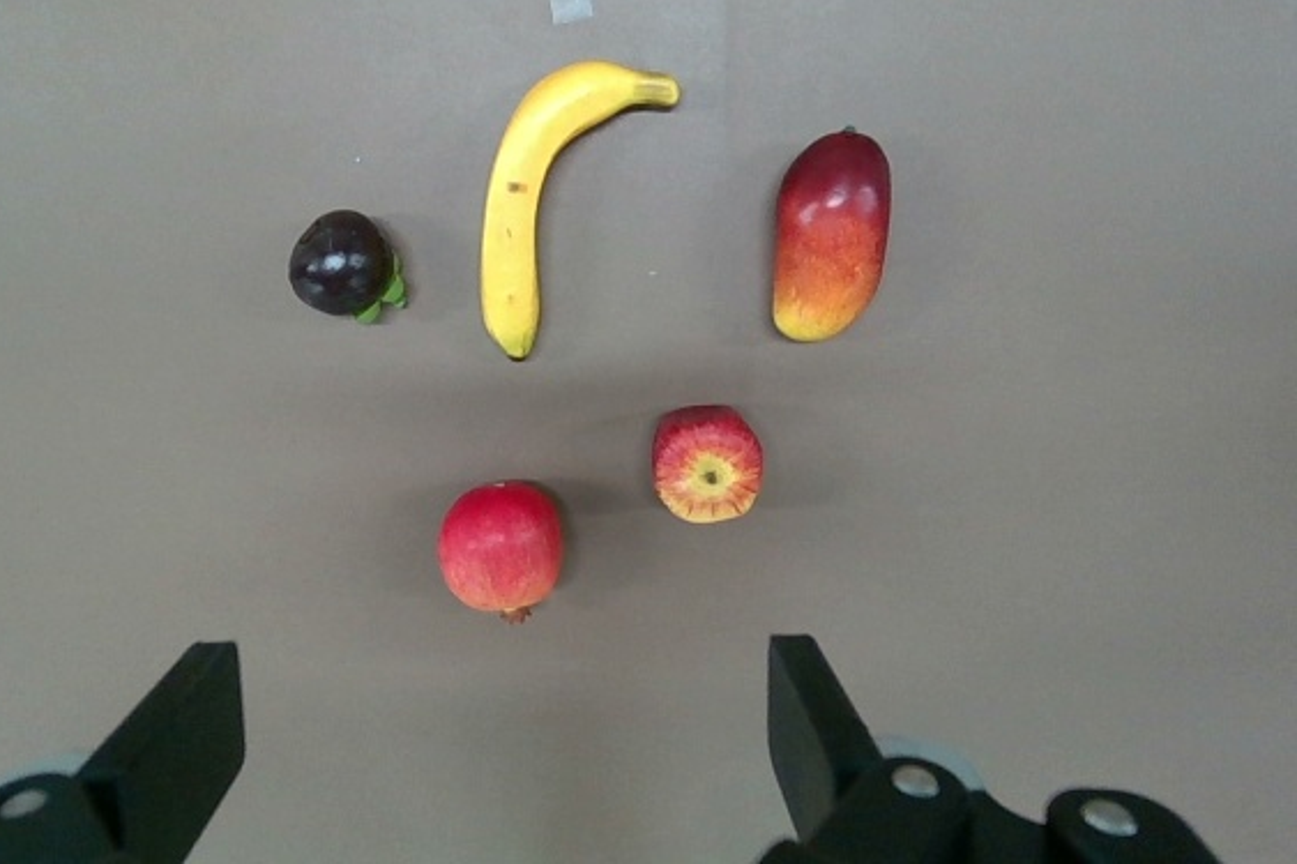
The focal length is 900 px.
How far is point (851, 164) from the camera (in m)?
0.484
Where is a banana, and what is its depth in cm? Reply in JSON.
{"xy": [583, 93], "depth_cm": 50.4}
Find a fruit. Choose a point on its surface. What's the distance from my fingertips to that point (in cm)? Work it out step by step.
Where the fingertips would meet: at (511, 658), depth: about 16.4 cm
Fruit: at (832, 201), depth: about 48.3 cm
Forward = object depth - fingertip depth = 48.3 - 16.4 = 31.9 cm
Right of the fingertips: about 15.4 cm
Down from the fingertips: about -12.7 cm
Distance = sqrt(forward^2 + right^2 + down^2) = sqrt(31.9^2 + 15.4^2 + (-12.7)^2) = 37.6 cm
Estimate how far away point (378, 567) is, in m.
0.599
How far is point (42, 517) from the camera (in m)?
0.608
